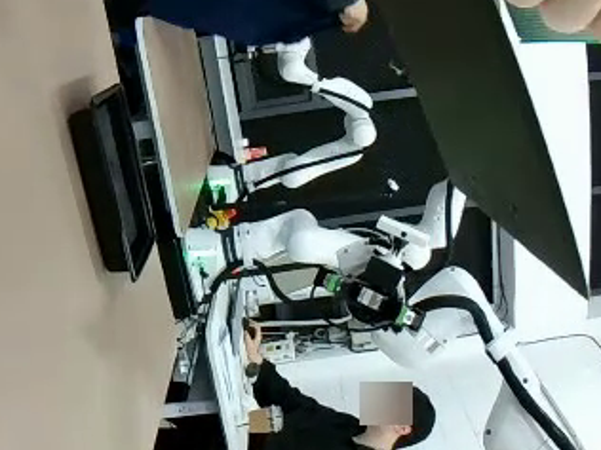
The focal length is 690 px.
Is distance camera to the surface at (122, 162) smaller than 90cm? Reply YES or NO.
YES
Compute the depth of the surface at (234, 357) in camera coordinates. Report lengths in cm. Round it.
Around 222cm.
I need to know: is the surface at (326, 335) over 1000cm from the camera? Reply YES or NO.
NO
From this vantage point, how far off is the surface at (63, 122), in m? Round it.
Roughly 0.61m from the viewpoint.
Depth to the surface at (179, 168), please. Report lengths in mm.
Close to 1873mm.
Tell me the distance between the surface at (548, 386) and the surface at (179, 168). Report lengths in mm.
They're about 3364mm apart.
